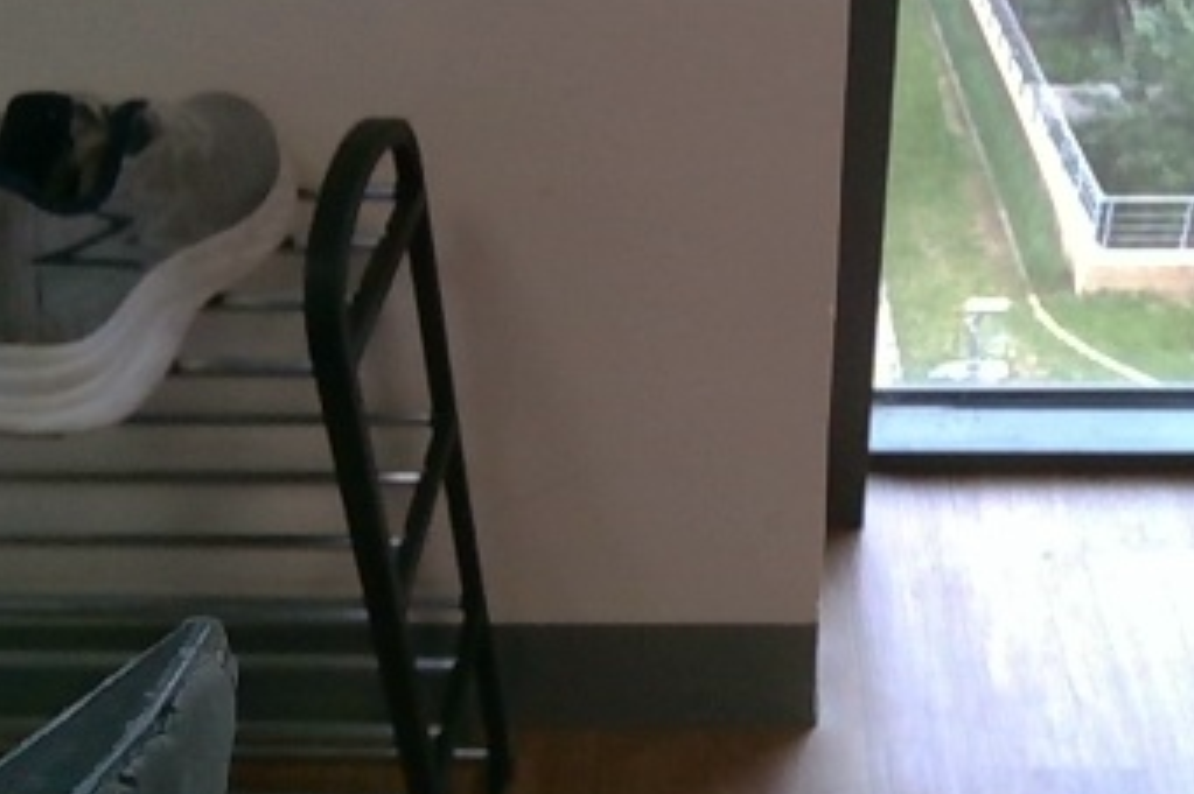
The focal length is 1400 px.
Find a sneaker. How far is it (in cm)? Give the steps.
Location: (113, 218)
Endpoints: (124, 103), (124, 414)
Apparent size = 414 - 103 = 311 px
True size: about 13.5 cm
Depth = focal length * true size / apparent size = 1400 * 13.5 / 311 = 60.8 cm
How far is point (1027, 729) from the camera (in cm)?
108.3
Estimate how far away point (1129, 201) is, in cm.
120.4
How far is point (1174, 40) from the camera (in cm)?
112.0
